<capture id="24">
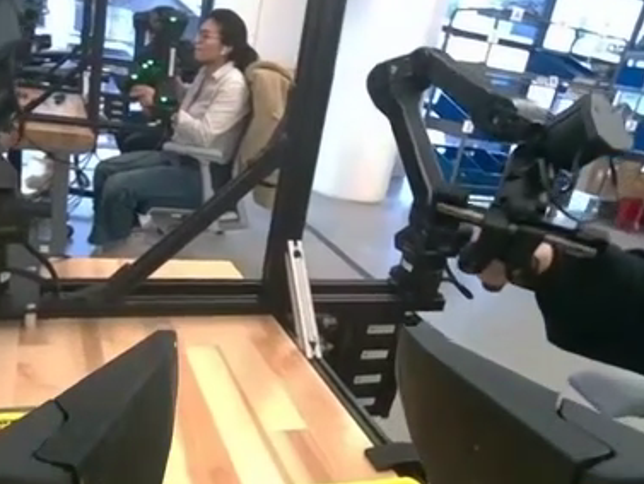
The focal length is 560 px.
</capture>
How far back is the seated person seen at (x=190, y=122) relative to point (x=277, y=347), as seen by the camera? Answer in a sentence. In this image, the seated person seen at (x=190, y=122) is behind point (x=277, y=347) by roughly 1.53 m.
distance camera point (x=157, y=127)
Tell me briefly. Point (x=157, y=127) appears at a camera distance of 2.48 m.
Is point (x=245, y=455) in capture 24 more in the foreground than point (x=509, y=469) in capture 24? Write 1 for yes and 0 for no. 0
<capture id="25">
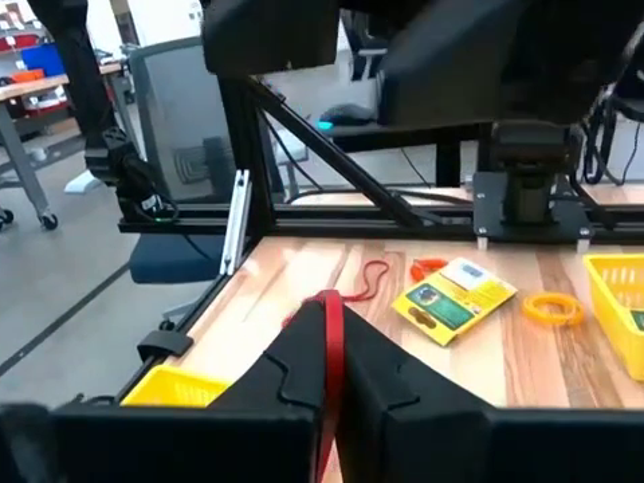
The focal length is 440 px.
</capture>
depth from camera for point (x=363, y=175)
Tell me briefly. The camera is separated from point (x=363, y=175) by 0.58 m.
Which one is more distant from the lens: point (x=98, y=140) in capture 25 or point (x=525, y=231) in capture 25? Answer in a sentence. For point (x=98, y=140) in capture 25 versus point (x=525, y=231) in capture 25, the deeper object is point (x=98, y=140) in capture 25.
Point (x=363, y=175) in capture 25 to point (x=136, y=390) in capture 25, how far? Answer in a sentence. Taking depth into account, point (x=363, y=175) in capture 25 and point (x=136, y=390) in capture 25 are 0.38 m apart.
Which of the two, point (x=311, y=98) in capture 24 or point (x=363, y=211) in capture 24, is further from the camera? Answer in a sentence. When point (x=311, y=98) in capture 24 and point (x=363, y=211) in capture 24 are compared by camera distance, the farther is point (x=363, y=211) in capture 24.
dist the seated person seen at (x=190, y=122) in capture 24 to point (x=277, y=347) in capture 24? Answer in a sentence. Taking depth into account, the seated person seen at (x=190, y=122) in capture 24 and point (x=277, y=347) in capture 24 are 1.71 m apart.
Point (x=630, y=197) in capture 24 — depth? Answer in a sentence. Point (x=630, y=197) in capture 24 lies at roughly 5.40 m from the camera.
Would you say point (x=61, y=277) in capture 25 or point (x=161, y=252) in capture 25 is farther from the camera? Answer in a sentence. For point (x=61, y=277) in capture 25 versus point (x=161, y=252) in capture 25, the deeper object is point (x=61, y=277) in capture 25.
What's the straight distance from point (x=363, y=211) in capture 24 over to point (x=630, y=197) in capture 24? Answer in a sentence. The distance of point (x=363, y=211) in capture 24 from point (x=630, y=197) in capture 24 is about 2.54 m.
